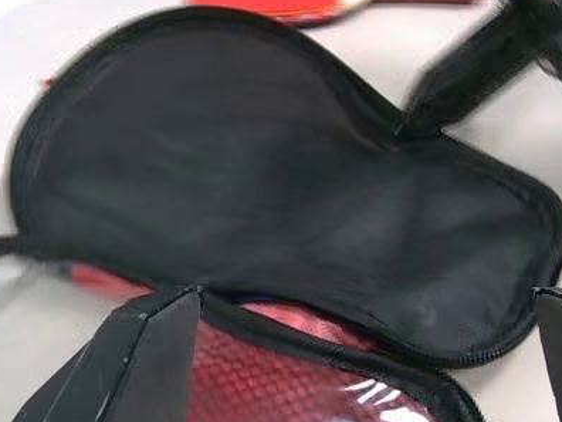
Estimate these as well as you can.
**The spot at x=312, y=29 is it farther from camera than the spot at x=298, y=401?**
Yes.

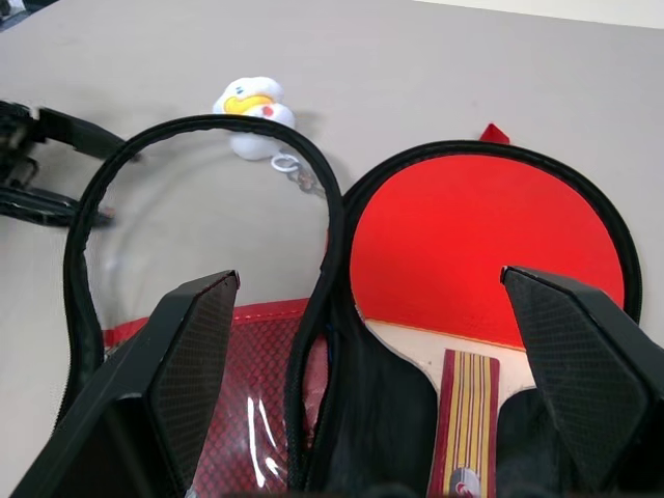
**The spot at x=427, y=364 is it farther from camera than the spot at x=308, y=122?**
No.

